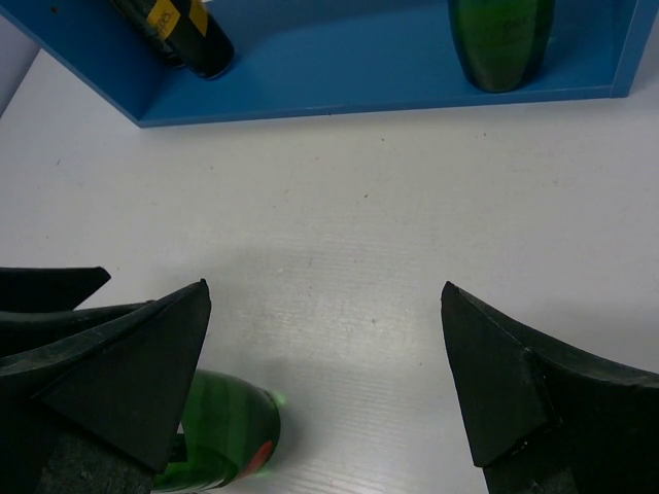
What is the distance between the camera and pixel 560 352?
0.08m

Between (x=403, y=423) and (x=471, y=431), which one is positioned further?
(x=403, y=423)

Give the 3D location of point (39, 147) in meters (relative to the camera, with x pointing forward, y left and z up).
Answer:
(0.587, 0.438, 0.143)

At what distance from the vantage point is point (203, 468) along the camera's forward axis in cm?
21.8

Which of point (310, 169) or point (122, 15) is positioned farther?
point (122, 15)

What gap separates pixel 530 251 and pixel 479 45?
0.15 meters

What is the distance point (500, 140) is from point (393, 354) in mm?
181

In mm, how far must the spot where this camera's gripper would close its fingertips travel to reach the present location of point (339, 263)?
173

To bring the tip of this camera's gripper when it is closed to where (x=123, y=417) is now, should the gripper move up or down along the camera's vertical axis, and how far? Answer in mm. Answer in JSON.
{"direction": "down", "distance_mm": 21}

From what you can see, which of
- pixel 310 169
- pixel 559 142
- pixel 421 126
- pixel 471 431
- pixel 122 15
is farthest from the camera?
pixel 122 15

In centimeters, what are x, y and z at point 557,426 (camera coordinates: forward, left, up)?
(6.8, -3.7, -3.1)

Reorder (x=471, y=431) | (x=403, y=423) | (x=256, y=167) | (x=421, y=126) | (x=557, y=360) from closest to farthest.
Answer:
(x=557, y=360)
(x=471, y=431)
(x=403, y=423)
(x=421, y=126)
(x=256, y=167)

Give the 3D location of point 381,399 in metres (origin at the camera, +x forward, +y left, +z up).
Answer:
(0.270, -0.029, -0.104)

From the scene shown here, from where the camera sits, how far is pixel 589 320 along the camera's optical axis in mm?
242

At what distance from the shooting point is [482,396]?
4.10 inches

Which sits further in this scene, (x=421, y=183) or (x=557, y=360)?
(x=421, y=183)

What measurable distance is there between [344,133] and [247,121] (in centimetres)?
12.1

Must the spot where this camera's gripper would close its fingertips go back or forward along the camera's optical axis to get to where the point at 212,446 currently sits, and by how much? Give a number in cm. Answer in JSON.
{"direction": "forward", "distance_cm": 7.3}

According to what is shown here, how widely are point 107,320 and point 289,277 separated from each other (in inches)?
5.50

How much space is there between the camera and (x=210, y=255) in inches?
14.85

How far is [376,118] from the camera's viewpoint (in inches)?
14.38

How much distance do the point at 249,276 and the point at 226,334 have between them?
5.3cm

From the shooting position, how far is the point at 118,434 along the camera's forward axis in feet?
0.30

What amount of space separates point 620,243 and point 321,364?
21.3cm

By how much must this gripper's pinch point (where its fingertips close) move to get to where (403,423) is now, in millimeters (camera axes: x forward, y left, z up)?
(110, -47, -96)

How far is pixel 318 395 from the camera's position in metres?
0.29

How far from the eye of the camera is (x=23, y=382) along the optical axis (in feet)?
0.21
